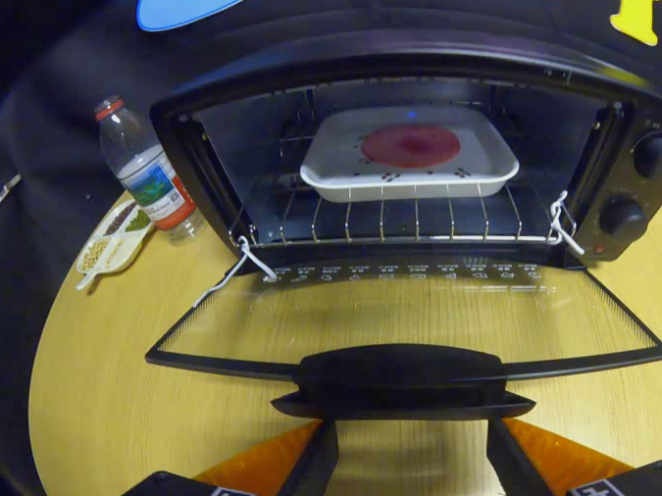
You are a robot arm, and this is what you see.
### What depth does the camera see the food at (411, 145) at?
About 22.6 centimetres

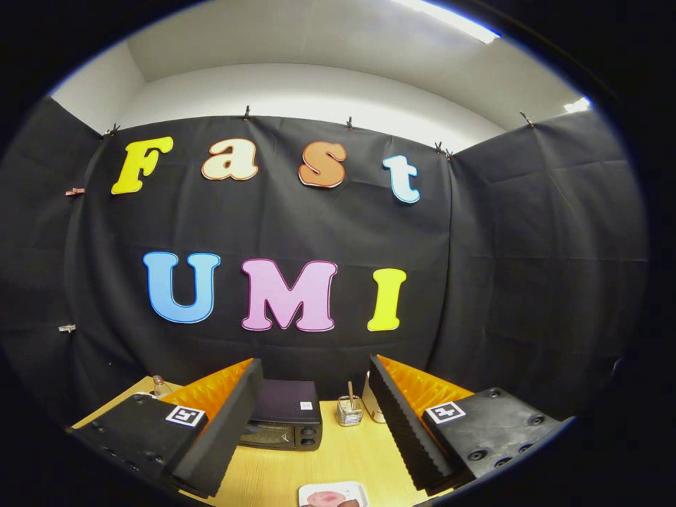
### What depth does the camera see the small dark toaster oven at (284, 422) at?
About 35.7 centimetres

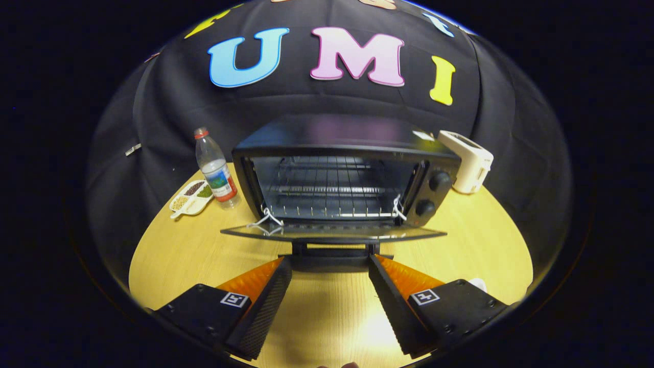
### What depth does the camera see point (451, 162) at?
About 18.8 centimetres

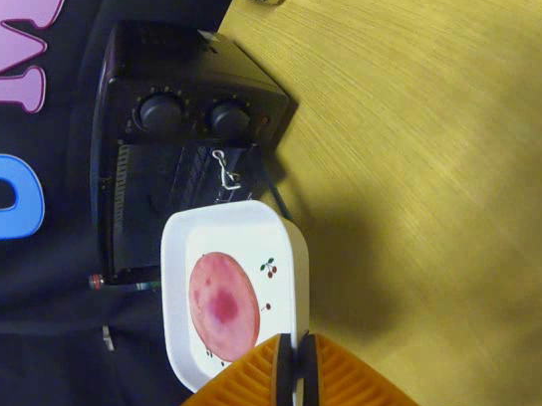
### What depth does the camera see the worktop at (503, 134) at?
About 15.8 centimetres

